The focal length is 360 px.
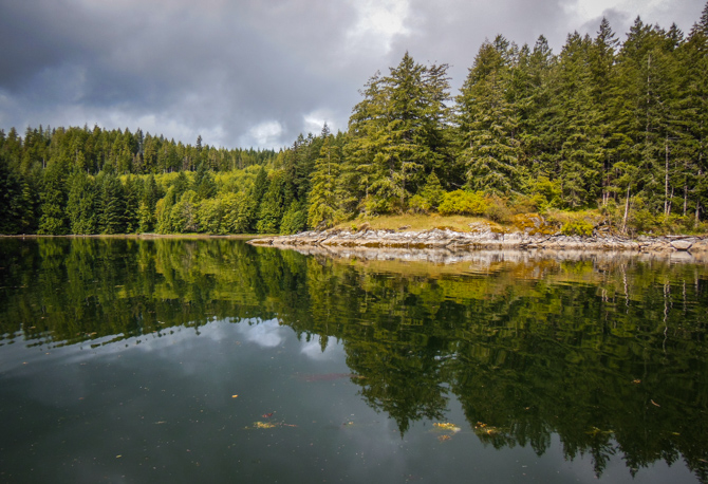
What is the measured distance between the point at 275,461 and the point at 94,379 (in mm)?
4294

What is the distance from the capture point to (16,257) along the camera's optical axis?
91.1 feet

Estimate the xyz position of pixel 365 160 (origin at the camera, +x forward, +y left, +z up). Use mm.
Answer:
(48125, -1501, 11080)

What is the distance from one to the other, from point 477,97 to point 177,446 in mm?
49044

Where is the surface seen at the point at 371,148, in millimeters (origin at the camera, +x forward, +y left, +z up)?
(45812, -2246, 12045)

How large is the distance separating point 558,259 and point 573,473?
27.1 meters

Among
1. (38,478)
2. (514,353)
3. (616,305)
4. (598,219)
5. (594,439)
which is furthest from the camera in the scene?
(598,219)

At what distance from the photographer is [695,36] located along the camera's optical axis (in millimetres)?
51938

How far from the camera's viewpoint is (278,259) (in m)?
28.4

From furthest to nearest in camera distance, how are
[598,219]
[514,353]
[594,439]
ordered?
[598,219] > [514,353] > [594,439]

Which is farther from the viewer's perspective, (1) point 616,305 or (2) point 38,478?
(1) point 616,305

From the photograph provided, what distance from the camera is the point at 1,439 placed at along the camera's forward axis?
179 inches

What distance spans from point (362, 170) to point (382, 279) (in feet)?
108

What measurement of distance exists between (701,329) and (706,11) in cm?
7669

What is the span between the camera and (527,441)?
4746 millimetres

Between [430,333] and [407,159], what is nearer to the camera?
[430,333]

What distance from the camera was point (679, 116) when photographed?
3925cm

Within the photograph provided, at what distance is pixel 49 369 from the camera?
679cm

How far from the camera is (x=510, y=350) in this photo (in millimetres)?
7879

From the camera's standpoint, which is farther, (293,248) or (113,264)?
(293,248)

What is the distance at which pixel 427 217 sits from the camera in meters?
42.8

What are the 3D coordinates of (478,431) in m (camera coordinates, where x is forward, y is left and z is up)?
(4.94, -1.72, -2.63)

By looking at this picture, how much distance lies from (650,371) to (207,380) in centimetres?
827
